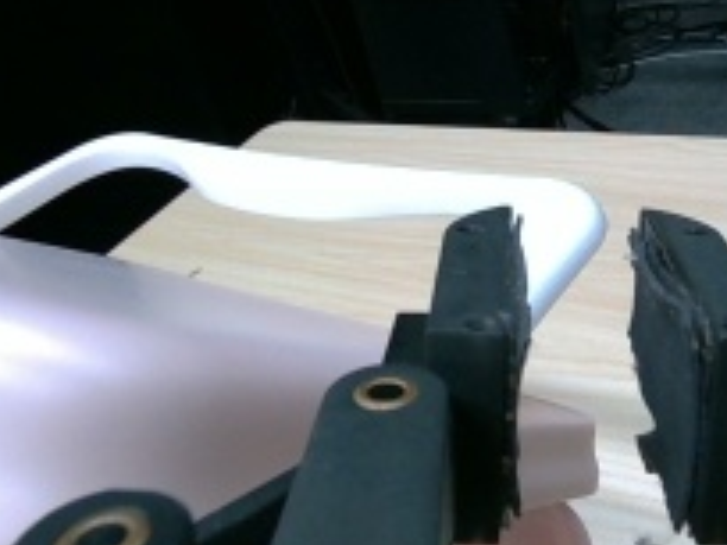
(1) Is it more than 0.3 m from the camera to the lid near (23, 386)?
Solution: no
